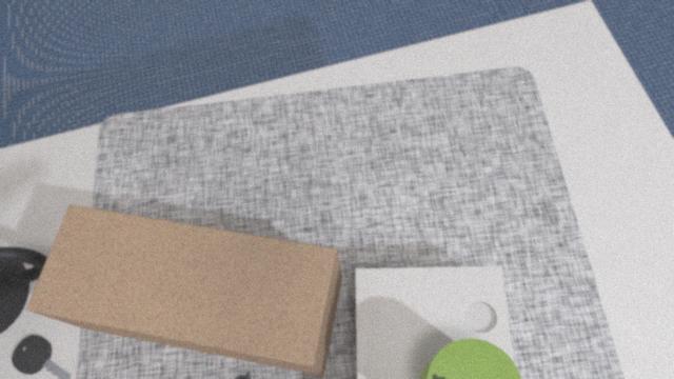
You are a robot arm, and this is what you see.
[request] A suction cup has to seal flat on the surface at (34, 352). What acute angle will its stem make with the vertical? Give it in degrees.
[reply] 0
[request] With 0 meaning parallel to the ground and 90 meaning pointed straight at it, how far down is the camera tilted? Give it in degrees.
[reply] 66
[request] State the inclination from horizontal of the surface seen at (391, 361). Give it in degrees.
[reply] 0
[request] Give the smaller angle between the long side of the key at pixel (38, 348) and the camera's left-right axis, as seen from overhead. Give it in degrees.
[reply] 30
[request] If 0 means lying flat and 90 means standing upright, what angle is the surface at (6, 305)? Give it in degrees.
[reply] 90
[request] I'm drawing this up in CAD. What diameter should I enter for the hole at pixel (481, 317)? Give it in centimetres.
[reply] 2
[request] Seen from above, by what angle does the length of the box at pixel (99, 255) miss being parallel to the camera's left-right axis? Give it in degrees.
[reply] 11
